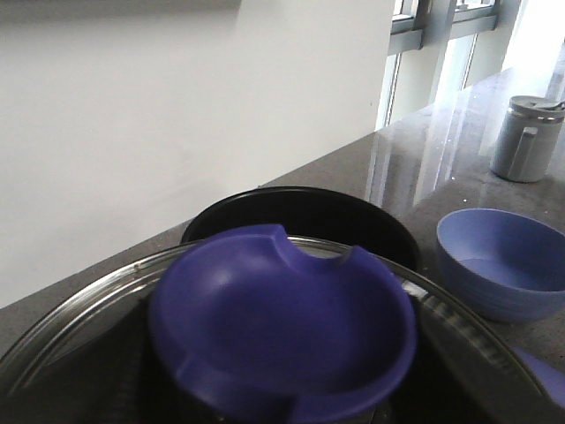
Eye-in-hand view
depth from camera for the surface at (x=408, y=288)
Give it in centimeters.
17.5 cm
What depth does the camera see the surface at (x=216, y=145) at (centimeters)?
56.6 cm
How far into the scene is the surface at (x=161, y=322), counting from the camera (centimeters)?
8.9 cm
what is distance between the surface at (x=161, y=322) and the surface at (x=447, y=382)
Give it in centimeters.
6.0 cm
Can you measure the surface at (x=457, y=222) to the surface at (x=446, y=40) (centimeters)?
123.3 cm
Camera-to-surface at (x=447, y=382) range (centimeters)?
9.1 cm
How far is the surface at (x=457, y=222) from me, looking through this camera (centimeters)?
50.3 cm
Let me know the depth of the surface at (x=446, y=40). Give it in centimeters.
153.2 cm
